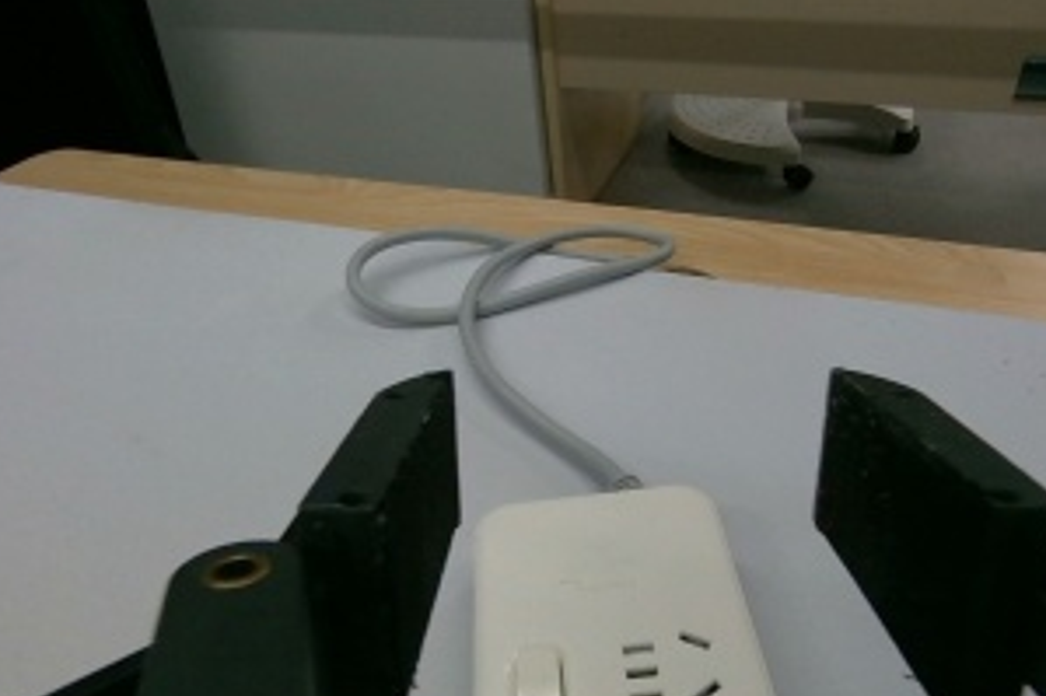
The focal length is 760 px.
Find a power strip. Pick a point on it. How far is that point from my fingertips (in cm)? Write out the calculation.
Where the fingertips would meet: pixel (632, 435), depth ≈ 11.2 cm
Power strip: pixel (620, 655), depth ≈ 18.5 cm
Forward = object depth - fingertip depth = 18.5 - 11.2 = 7.3 cm
Right of the fingertips ≈ 0.3 cm
Down from the fingertips ≈ 5.9 cm
Straight-line distance = sqrt(forward^2 + right^2 + down^2) = sqrt(7.3^2 + 0.3^2 + 5.9^2) = 9.4 cm
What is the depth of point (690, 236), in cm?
42.4
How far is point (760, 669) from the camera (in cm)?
18.1
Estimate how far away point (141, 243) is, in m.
0.430
